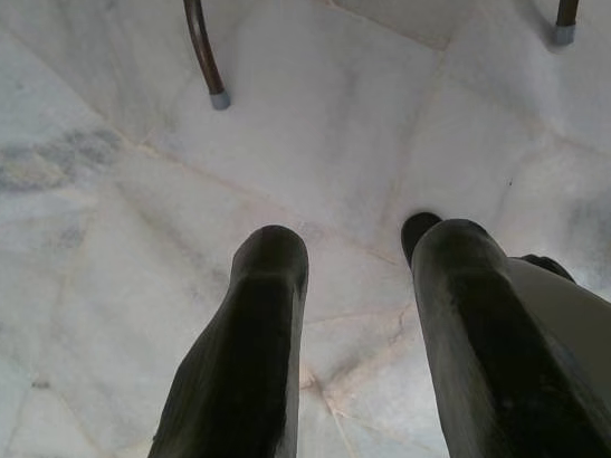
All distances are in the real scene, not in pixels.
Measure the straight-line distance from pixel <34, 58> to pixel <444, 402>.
0.73 meters
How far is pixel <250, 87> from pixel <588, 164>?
0.43 meters
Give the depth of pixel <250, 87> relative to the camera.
0.59 meters
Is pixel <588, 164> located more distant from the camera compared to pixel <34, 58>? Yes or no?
no
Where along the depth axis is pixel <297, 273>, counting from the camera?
0.09 meters
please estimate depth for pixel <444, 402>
0.08 meters
